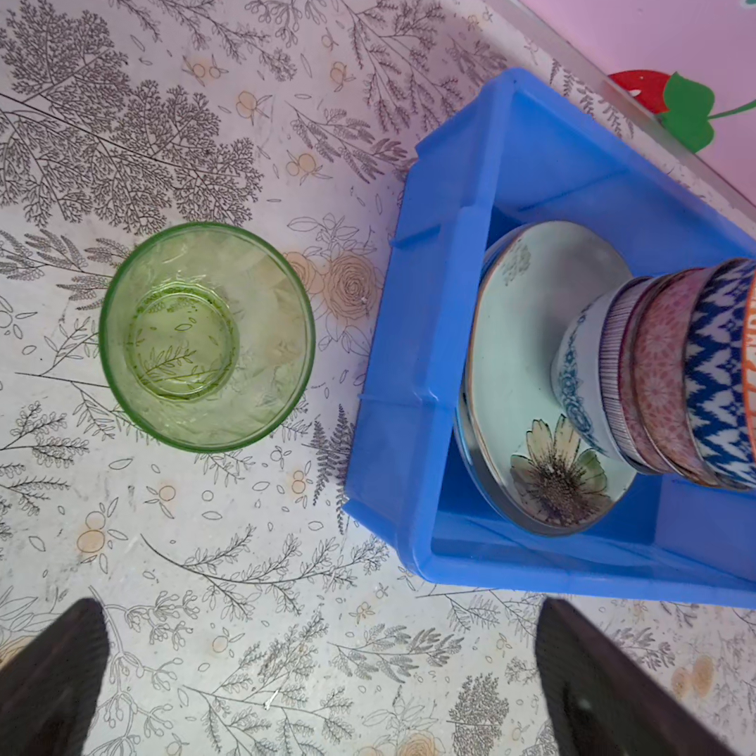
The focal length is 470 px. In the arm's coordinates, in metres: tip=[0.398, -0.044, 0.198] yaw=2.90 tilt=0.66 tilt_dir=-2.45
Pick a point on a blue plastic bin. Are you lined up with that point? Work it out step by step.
Blue plastic bin: at (520, 162)
Going straight down, the gripper lands at: (176, 470)
Offset right in the image ≈ 0.198 m
Offset up in the image ≈ 0.175 m
Image right, in the arm's axes = (cos(yaw), sin(yaw)) = (cos(2.90), sin(2.90)) = (-0.971, 0.239)
Image up, in the arm's axes = (-sin(yaw), cos(yaw)) = (-0.239, -0.971)
Move = offset right × image right + offset up × image up = 0.198 × (-0.971, 0.239) + 0.175 × (-0.239, -0.971) = (-0.234, -0.123) m
Goal = tip + move = (0.398, -0.044) + (-0.234, -0.123) = (0.164, -0.167) m
Distance to move = √((-0.234)² + (-0.123)²) = 0.264 m
Lined up (within 0.02 m)? 0.264 ≥ 0.02, so no
